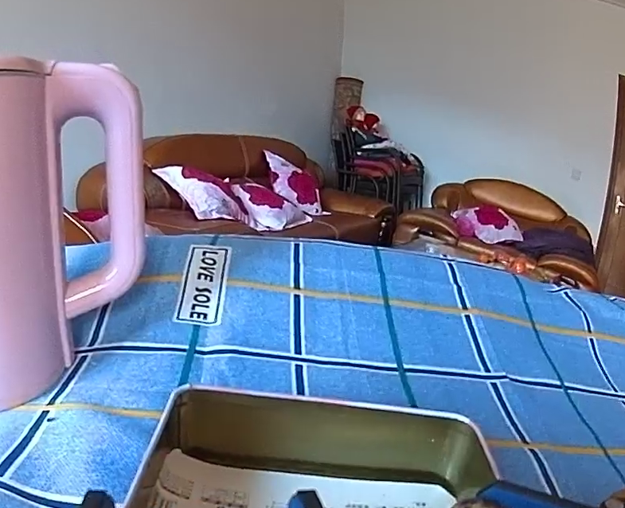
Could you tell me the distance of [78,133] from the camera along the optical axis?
2.33m

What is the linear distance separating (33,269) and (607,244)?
14.571ft

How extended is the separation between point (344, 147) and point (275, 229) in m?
1.88

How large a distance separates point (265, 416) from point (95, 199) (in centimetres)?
232.7

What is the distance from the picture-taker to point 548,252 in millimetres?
3290

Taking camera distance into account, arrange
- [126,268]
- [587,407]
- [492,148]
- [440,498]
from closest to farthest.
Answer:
[440,498] → [126,268] → [587,407] → [492,148]

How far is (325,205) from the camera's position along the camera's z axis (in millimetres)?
3480

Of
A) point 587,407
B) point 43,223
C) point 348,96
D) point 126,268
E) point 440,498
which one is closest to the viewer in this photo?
point 440,498

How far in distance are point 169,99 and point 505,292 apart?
110.02 inches

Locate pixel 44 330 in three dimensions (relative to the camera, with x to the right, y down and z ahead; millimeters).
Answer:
(-168, 43, 272)

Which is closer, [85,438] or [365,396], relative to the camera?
[85,438]

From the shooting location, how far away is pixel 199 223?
2136 mm

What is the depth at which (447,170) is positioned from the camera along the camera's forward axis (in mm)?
4307

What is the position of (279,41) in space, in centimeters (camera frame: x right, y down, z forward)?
(-17.2, -174.8, 372.5)

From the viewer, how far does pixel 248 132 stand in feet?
11.64

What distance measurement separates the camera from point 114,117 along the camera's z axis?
0.28 meters

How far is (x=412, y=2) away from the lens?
420.3 centimetres

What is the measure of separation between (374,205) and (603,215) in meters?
2.08

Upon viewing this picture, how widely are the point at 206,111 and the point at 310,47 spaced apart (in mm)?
1482

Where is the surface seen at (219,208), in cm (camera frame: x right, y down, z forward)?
(-43.2, -22.3, 228.8)

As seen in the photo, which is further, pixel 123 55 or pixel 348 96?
pixel 348 96

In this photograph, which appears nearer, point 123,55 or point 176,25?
point 123,55

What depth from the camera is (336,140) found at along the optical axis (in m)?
4.22
